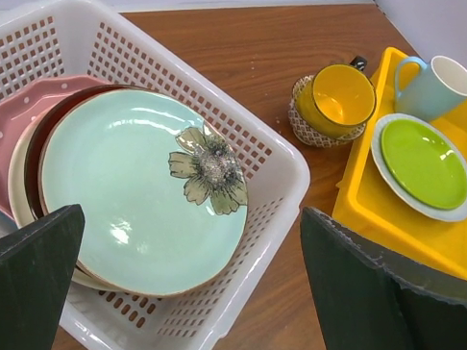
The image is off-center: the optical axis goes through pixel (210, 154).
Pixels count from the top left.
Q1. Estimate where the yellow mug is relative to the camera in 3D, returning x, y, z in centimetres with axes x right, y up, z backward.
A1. (17.6, 7.1, -52.6)

